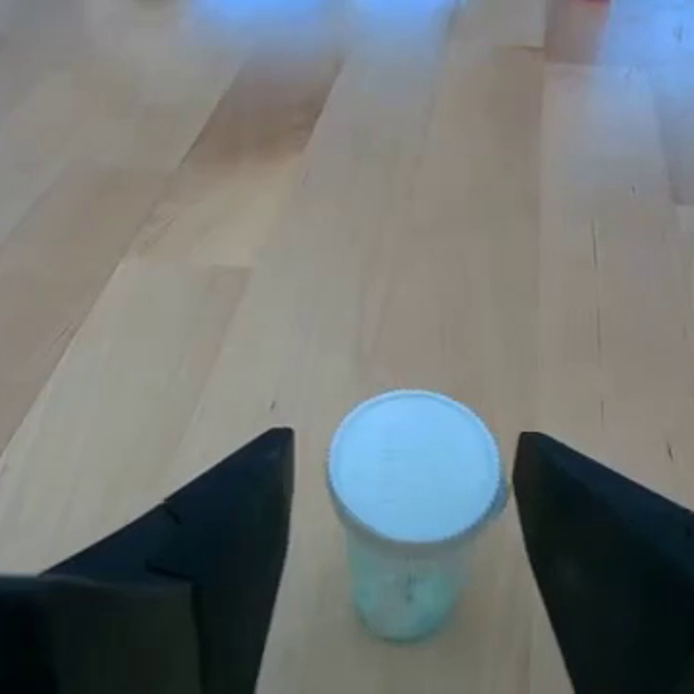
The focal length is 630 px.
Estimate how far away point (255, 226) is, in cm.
22.6
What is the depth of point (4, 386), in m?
0.185
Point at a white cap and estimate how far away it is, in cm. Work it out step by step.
Pixel: (415, 469)
Endpoints: (328, 467), (502, 467)
Span in the image = 502 − 328 = 174 px
Real span ≈ 2.7 cm
Depth = focal length × real span / span in the image = 630 × 2.7 / 174 = 9.8 cm
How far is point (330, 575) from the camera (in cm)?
14.6
